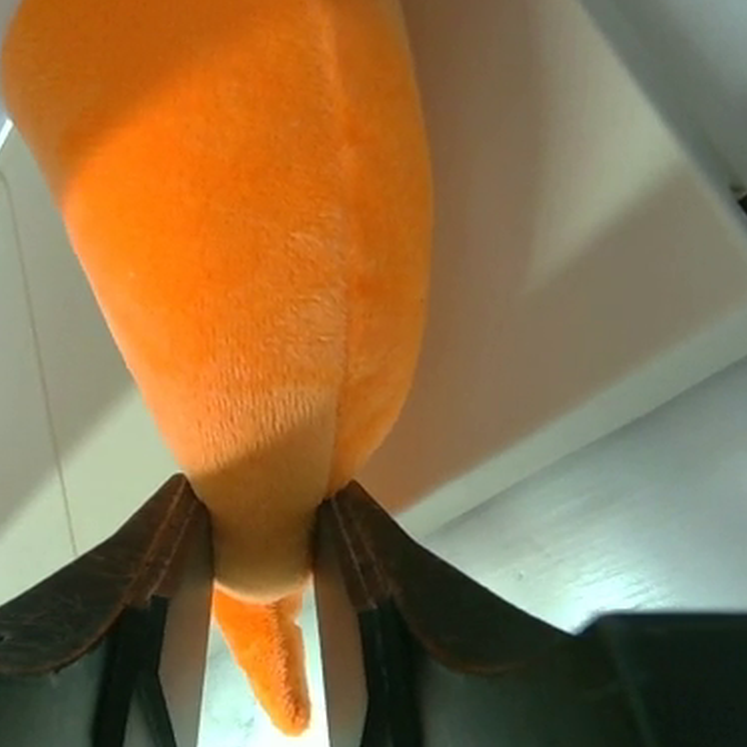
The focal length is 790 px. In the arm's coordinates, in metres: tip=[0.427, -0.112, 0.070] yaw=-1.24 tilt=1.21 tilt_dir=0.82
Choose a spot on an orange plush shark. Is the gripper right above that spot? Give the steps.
Orange plush shark: pixel (197, 65)
Going straight down, the gripper lands at: (379, 479)
Error right in the image ≈ 0.025 m (measured parallel to the ground, though from here the point appears left of the landing spot)
Error up in the image ≈ 0.061 m
Image right, in the arm's axes = (cos(yaw), sin(yaw)) = (cos(-1.24), sin(-1.24)) = (0.325, -0.946)
Image up, in the arm's axes = (-sin(yaw), cos(yaw)) = (0.946, 0.325)
Move = error right · image right + error up · image up = 0.025 · (0.325, -0.946) + 0.061 · (0.946, 0.325) = (0.066, -0.004) m
Target = tip + move = (0.427, -0.112) + (0.066, -0.004) = (0.493, -0.116) m
Length of the move = √(0.066² + (-0.004)²) = 0.066 m
Lined up (within 0.02 m)? 0.066 ≥ 0.02, so no
